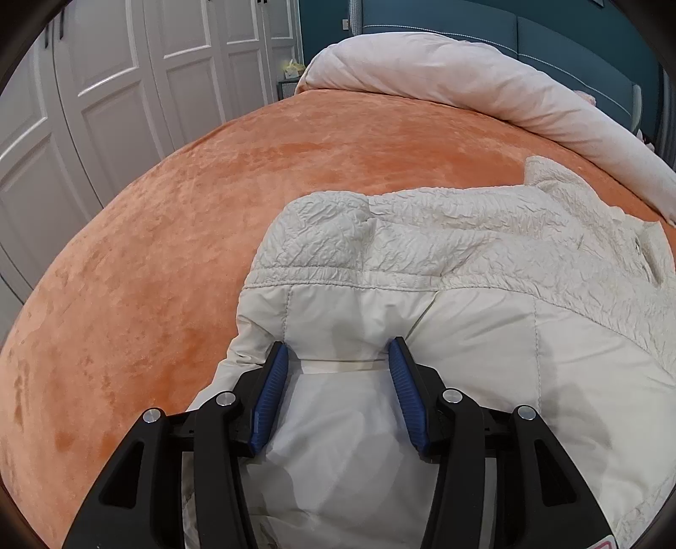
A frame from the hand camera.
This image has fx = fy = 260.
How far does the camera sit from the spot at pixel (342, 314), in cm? 10.6 centimetres
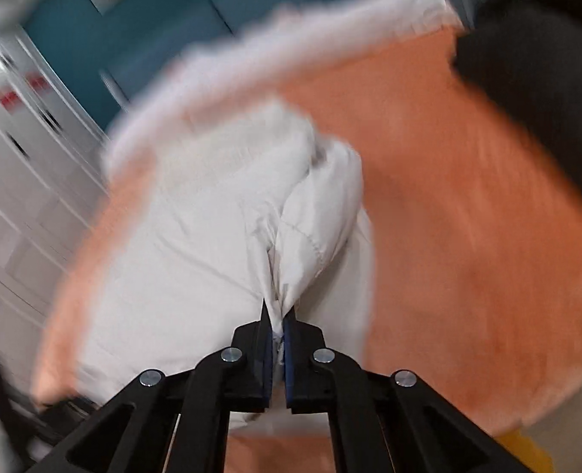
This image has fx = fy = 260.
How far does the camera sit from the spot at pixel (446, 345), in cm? 16.1 centimetres
